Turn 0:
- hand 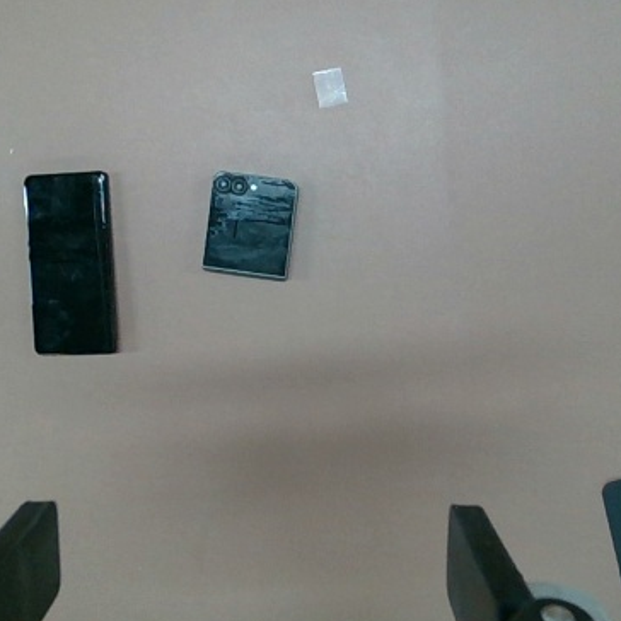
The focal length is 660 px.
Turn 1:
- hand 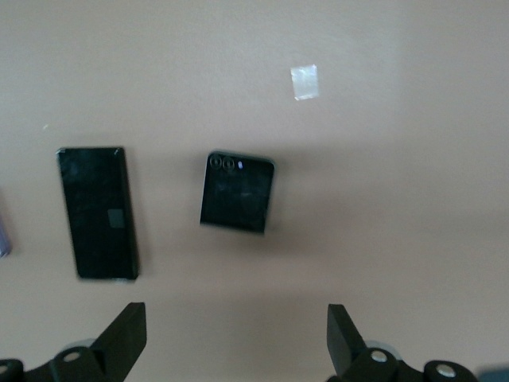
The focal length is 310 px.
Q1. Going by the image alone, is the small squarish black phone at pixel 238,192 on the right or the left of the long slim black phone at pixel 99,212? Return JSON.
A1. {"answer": "right"}

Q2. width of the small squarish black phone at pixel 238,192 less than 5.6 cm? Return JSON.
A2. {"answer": false}

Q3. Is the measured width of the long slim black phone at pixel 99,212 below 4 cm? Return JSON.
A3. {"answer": false}

